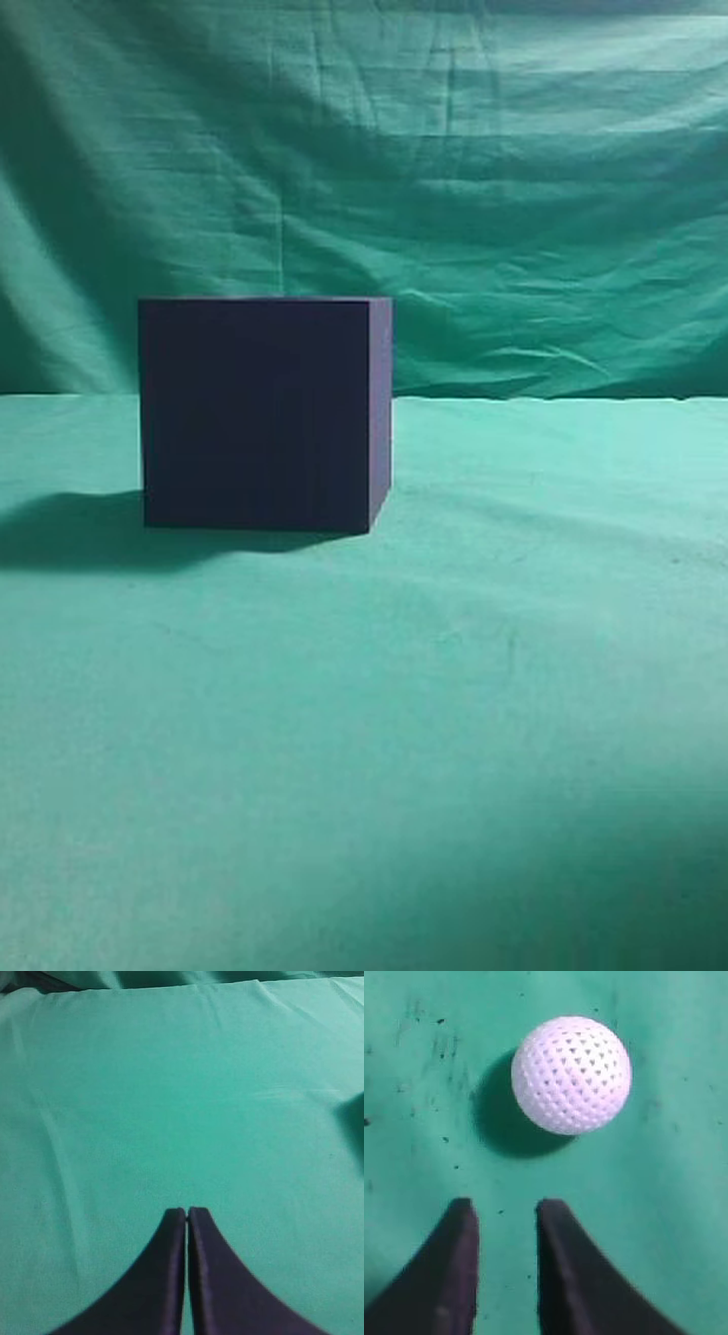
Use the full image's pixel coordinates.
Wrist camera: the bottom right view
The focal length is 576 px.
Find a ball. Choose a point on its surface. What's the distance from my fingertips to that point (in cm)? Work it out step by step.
Where the fingertips would meet: at (502, 1194), depth ≈ 12.1 cm
Ball: at (571, 1076), depth ≈ 18.2 cm
Ahead = object depth − fingertip depth = 18.2 − 12.1 = 6.1 cm
Right of the fingertips ≈ 2.1 cm
Down from the fingertips ≈ -2.4 cm
Straight-line distance = √(ahead² + right² + down²) = √(6.1² + 2.1² + (-2.4)²) = 6.9 cm
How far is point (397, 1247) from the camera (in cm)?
21.8
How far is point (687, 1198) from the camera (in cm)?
21.6
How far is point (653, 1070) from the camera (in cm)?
22.0
